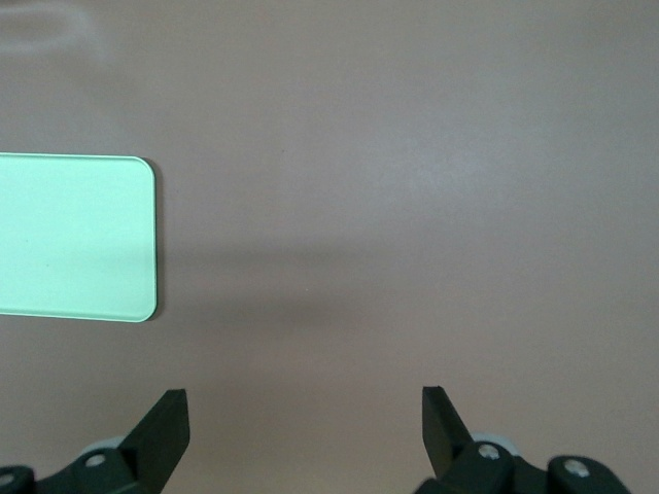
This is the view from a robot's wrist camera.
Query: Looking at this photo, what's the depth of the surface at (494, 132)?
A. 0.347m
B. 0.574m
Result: B. 0.574m
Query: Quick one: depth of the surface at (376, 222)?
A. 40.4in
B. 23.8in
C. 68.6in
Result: B. 23.8in
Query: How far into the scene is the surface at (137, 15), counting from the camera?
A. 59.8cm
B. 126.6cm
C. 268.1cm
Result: A. 59.8cm
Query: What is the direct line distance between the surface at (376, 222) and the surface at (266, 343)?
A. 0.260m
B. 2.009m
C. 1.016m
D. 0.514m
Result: A. 0.260m
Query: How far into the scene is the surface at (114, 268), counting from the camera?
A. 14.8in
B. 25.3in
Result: B. 25.3in
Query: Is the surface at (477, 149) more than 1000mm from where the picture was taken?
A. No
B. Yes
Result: A. No
